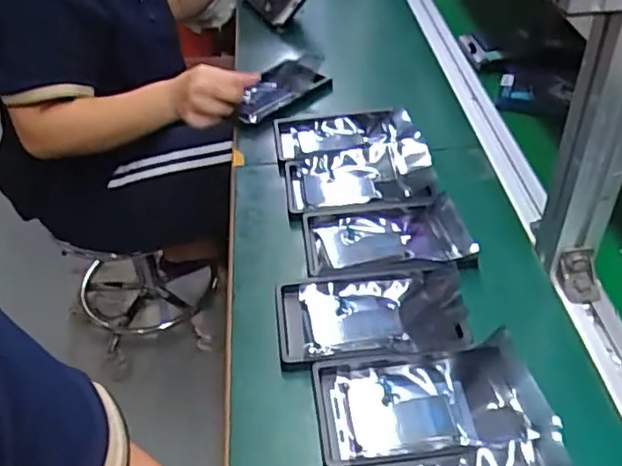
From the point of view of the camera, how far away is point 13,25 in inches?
30.52

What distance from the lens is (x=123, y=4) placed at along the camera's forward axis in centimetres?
89.4

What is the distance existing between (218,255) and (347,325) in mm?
937

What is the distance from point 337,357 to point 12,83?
0.62 metres

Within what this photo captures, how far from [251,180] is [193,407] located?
0.87 metres

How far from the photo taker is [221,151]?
0.98m

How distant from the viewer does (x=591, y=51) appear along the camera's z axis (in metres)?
0.47

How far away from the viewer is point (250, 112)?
2.563 feet

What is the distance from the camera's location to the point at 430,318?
523mm

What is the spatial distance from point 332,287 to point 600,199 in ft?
0.79

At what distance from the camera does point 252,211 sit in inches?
26.92

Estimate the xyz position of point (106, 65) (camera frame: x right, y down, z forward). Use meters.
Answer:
(-0.301, -0.246, 0.901)

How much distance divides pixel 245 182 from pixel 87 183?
0.41 m

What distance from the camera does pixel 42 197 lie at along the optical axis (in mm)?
1067

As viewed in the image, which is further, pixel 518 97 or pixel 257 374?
pixel 518 97

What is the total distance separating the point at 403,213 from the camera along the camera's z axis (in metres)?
0.65

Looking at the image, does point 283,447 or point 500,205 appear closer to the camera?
point 283,447

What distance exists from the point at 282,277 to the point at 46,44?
0.48 m

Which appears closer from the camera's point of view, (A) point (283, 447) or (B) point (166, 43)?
(A) point (283, 447)

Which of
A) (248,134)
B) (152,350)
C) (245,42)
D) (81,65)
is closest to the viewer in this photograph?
(248,134)

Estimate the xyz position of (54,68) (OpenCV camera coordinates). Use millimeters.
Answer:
(-345, -222, 826)

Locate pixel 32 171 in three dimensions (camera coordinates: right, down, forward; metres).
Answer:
(-0.467, -0.103, 1.032)

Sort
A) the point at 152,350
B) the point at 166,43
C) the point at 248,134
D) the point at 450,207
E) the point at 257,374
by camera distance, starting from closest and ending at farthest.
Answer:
the point at 257,374 → the point at 450,207 → the point at 248,134 → the point at 166,43 → the point at 152,350
